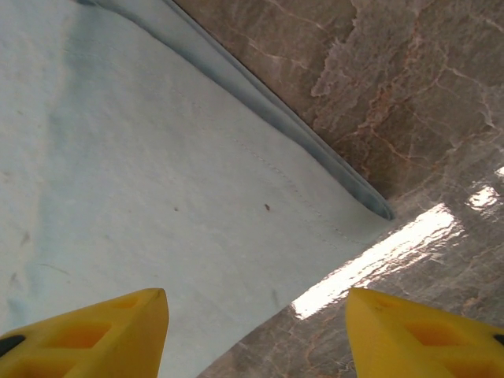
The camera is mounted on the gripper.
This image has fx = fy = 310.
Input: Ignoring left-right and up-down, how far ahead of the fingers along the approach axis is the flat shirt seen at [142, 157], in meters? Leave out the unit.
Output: 0.070
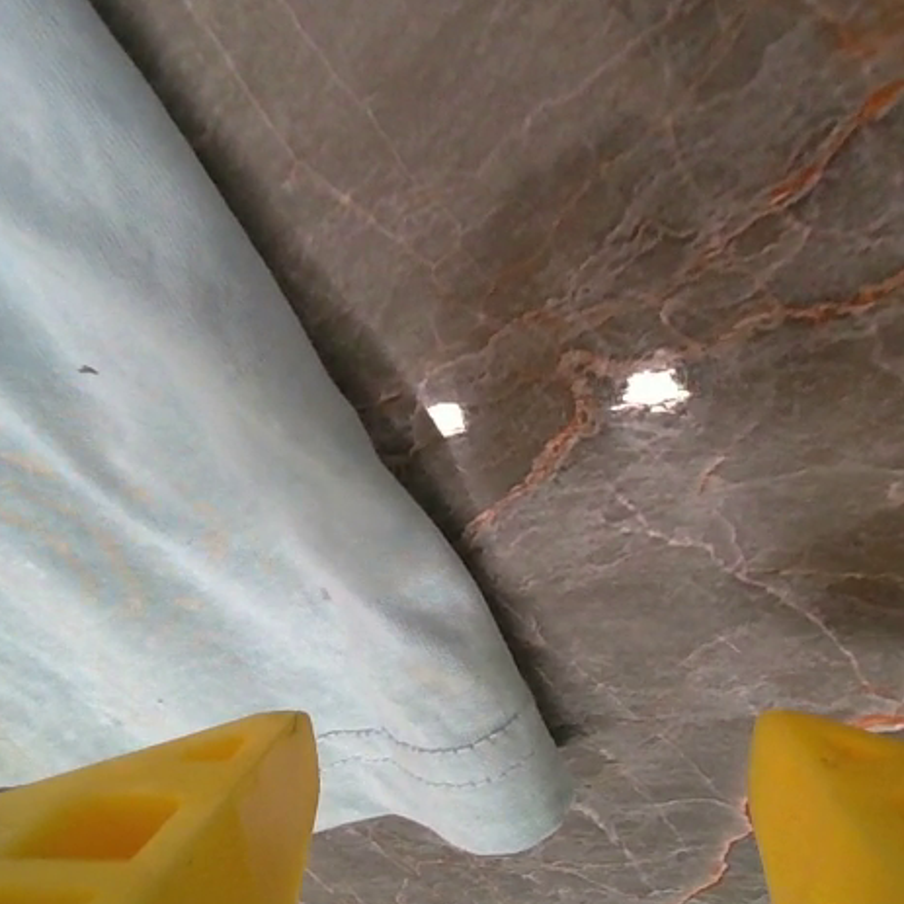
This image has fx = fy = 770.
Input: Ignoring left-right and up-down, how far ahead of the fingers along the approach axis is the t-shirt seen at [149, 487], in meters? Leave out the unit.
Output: 0.034
